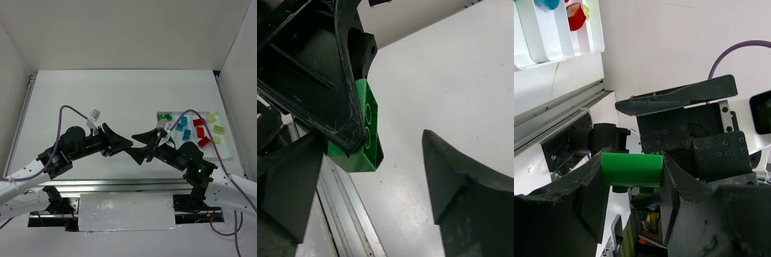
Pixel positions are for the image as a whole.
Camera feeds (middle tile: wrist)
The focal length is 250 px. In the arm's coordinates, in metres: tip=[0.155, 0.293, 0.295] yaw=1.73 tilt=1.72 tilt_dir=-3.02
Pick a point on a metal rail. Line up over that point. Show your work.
Metal rail: at (344, 206)
Going straight down, the gripper lands at: (371, 135)
Gap right in the picture ≈ -0.131 m
Gap up in the picture ≈ 0.102 m, ignoring height (the point only appears below the landing spot because of the viewpoint)
Picture right, in the arm's axes = (cos(yaw), sin(yaw)) = (cos(1.73), sin(1.73)) = (-0.159, 0.987)
Picture up, in the arm's axes = (-sin(yaw), cos(yaw)) = (-0.987, -0.159)
Move = gap right × picture right + gap up × picture up = -0.131 × (-0.159, 0.987) + 0.102 × (-0.987, -0.159) = (-0.080, -0.146) m
Goal = tip + move = (0.155, 0.293) + (-0.080, -0.146) = (0.075, 0.147) m
Distance to move = √((-0.080)² + (-0.146)²) = 0.166 m
Lined up before the move (within 0.02 m)? 0.166 ≥ 0.02, so no
